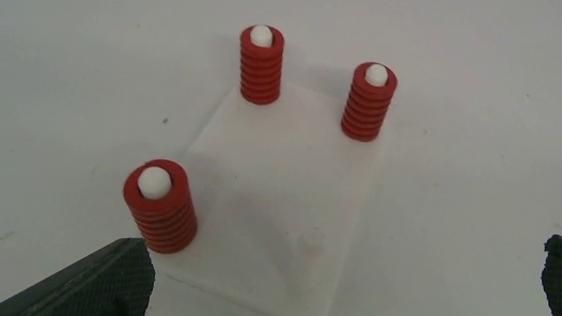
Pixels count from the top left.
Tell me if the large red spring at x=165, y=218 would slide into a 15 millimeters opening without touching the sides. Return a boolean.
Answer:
false
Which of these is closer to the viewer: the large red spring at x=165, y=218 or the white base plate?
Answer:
the large red spring
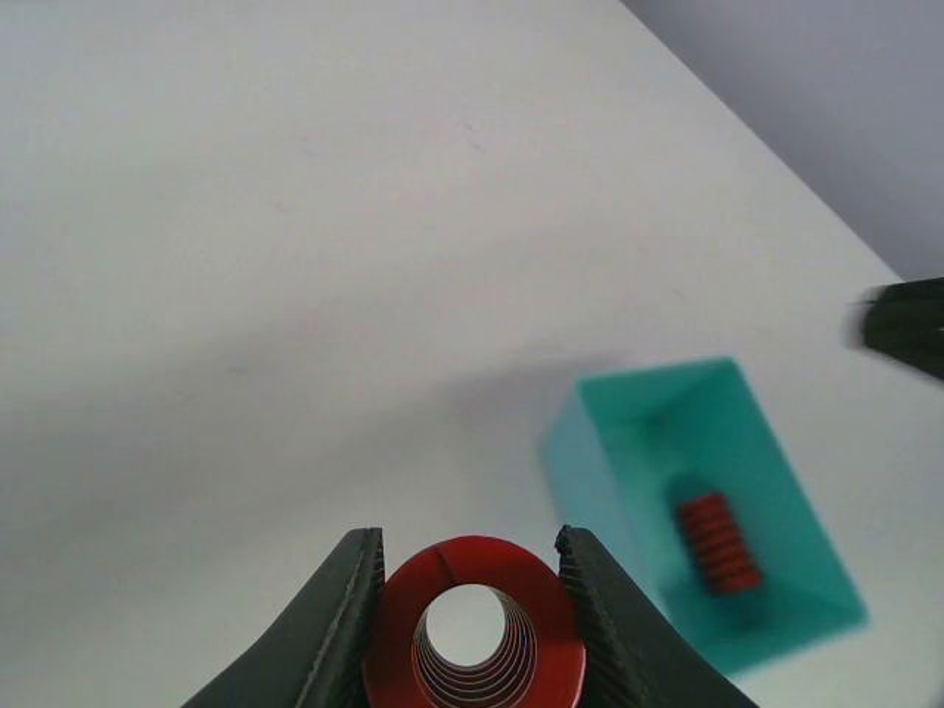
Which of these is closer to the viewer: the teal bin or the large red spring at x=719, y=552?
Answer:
the large red spring
